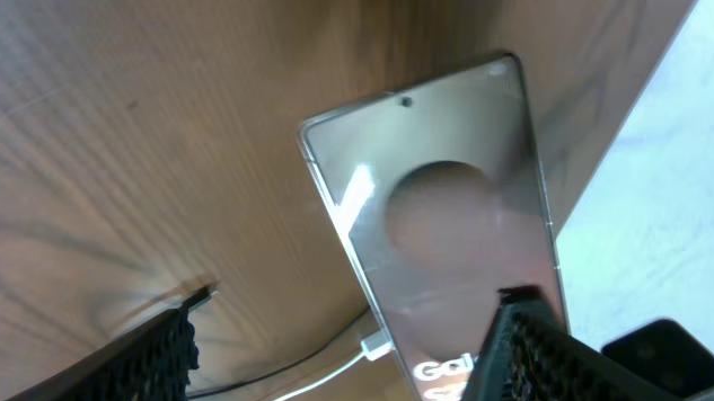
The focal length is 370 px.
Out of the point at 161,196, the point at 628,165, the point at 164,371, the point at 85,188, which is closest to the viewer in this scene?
the point at 164,371

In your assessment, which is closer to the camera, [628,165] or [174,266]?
[174,266]

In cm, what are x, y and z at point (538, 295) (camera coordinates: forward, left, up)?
(14.8, -7.4, -3.9)

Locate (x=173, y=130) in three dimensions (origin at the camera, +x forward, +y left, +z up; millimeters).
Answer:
(199, 100, 38)

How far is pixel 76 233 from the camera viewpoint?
0.218 m

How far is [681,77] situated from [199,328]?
0.565 metres

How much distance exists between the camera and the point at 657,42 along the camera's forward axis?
1.193 ft

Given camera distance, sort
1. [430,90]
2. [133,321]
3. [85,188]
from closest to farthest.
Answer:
[430,90] < [85,188] < [133,321]

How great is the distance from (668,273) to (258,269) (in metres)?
0.563

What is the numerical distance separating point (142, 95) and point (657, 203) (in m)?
0.589

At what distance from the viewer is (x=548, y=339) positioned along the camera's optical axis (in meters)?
0.081

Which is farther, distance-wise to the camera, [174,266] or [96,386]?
[174,266]

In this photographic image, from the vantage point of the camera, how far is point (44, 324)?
0.259m

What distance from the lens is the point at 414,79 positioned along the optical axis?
0.250 meters

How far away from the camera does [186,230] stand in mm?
255

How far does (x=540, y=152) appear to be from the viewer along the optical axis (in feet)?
1.369

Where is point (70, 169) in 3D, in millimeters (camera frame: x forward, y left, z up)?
(189, 148, 16)

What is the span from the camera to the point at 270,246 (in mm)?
310

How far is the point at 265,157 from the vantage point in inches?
9.47

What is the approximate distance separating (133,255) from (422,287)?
0.675 ft

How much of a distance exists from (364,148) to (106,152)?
0.149 metres

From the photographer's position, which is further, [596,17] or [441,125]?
[596,17]

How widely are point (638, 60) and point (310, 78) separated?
361 mm
